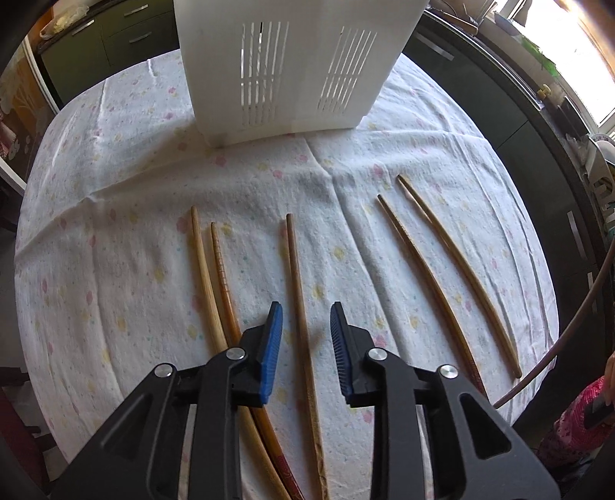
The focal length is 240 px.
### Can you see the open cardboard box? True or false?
false

### Locate the flowered tablecloth with one point.
(115, 192)

### Find the white slotted utensil holder and give the pixel.
(285, 69)

